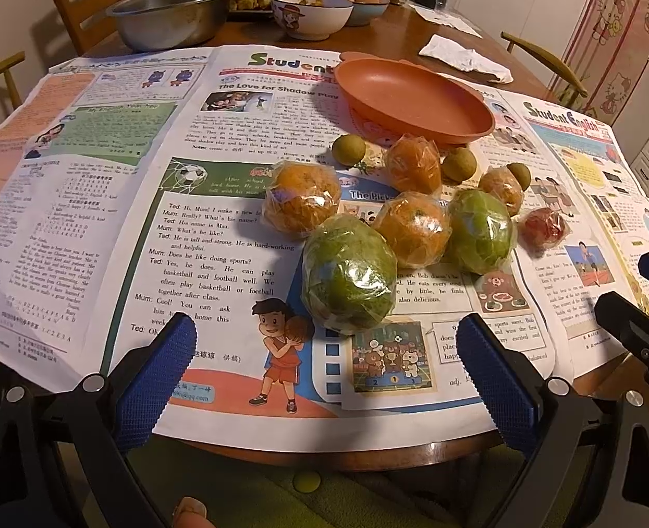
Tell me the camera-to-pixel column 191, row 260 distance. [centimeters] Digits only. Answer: 16.2
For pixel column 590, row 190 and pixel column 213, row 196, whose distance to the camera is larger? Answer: pixel column 590, row 190
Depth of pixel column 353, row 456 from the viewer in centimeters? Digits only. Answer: 11.9
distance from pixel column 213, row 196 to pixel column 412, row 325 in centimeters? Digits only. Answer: 13.8
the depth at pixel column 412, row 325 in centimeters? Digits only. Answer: 15.9
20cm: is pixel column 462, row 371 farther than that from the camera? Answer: no
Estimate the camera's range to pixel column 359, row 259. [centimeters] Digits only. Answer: 13.1
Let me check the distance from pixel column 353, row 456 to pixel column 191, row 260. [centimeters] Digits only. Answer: 12.6
